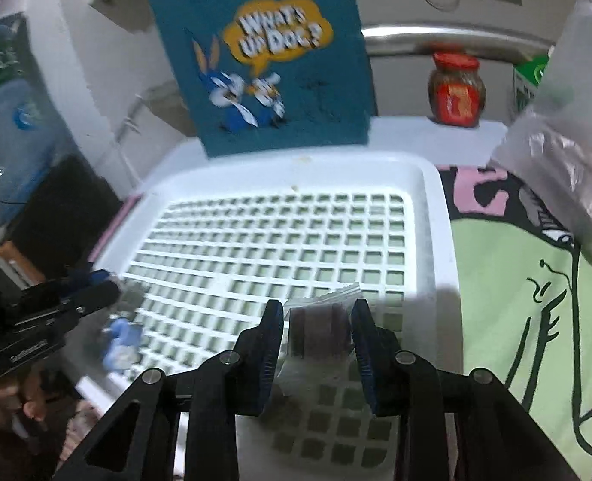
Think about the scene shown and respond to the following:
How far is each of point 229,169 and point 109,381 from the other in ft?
0.771

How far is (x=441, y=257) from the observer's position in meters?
0.133

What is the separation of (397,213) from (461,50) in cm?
30.2

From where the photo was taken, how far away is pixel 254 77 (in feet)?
0.983

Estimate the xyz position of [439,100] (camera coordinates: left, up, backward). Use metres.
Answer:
(-0.188, 0.188, -0.278)

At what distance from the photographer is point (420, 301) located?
0.142 metres

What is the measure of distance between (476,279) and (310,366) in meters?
0.126

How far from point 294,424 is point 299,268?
10.6cm

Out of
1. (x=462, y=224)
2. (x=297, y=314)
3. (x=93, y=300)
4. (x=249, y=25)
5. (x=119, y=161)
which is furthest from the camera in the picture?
(x=119, y=161)

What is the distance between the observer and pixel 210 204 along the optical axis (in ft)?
0.904

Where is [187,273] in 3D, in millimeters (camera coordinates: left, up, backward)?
(94, -29, -214)

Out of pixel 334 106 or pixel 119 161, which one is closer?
pixel 334 106

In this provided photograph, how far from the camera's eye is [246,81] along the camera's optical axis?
1.006 feet

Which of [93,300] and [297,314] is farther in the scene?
[93,300]

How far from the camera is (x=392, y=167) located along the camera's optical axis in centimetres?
21.0

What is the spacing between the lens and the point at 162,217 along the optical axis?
0.291 metres

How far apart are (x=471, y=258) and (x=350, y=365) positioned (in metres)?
0.118

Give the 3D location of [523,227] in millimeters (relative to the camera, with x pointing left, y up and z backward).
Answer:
(-190, 11, -160)

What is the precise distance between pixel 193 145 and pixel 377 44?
0.376m

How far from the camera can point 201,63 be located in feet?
0.960

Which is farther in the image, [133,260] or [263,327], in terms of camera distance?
[133,260]

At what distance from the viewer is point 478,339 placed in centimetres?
12.4

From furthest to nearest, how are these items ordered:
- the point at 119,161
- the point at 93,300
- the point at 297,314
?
the point at 119,161 > the point at 93,300 > the point at 297,314
